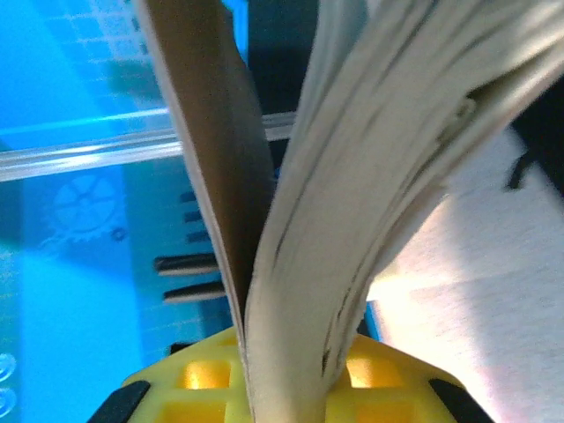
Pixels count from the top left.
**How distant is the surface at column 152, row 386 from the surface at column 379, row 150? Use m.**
Looks like 0.056 m.

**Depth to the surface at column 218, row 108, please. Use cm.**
It's 6.1 cm away.

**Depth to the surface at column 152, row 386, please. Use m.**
Estimated at 0.062 m.

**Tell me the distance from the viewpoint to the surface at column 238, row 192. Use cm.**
About 6.4 cm from the camera.

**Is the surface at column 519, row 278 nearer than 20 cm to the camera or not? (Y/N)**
N

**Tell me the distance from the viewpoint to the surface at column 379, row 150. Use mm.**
Roughly 50 mm.

